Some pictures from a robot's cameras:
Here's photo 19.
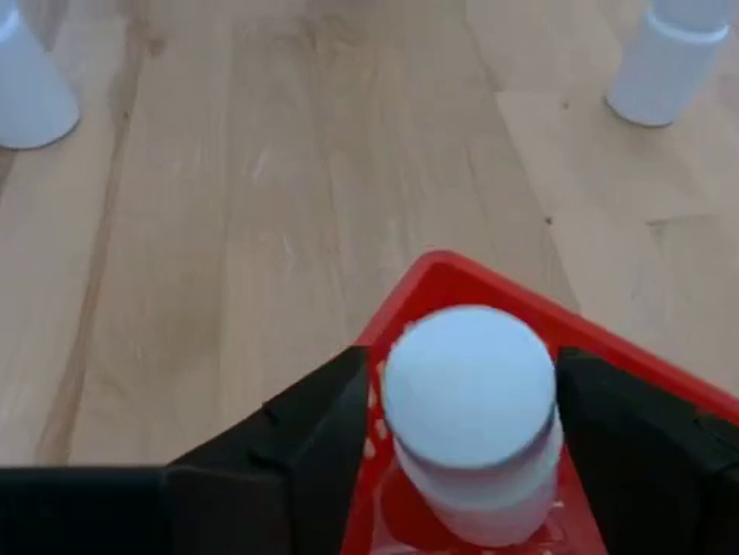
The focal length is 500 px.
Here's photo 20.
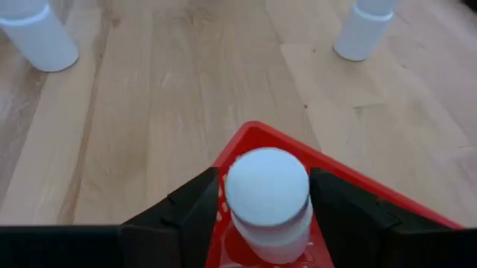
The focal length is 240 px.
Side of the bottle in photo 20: right.
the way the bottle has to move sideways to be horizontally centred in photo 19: left.
